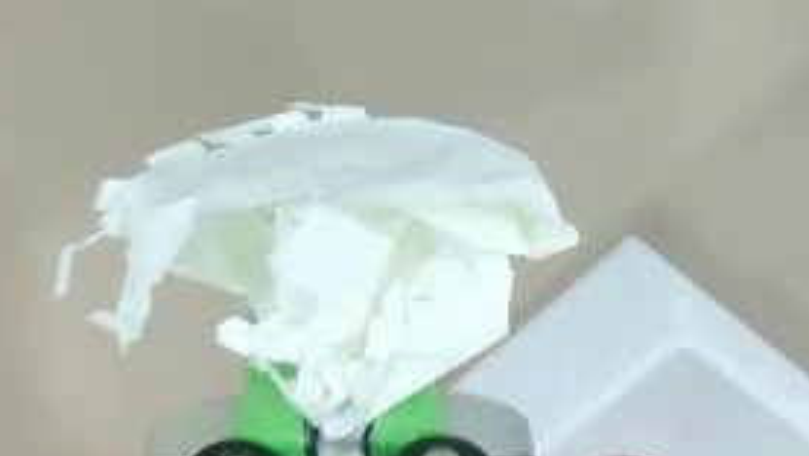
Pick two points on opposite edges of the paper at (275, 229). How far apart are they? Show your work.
Physical span ~ 4.8 cm
Endpoints: (143, 172), (507, 330)
Span in the image = sqrt((507 - 143)**2 + (330 - 172)**2) = 397 px
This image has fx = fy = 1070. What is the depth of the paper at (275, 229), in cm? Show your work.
Distance = focal length * physical span / span in the image = 1070 * 4.8 / 397 = 12.9 cm
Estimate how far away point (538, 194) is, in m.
0.124
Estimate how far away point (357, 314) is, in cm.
11.6
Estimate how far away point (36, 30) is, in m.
0.333
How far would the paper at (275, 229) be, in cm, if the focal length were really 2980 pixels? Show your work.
Distance = focal length * physical span / span in the image = 2980 * 4.8 / 397 = 36.0 cm
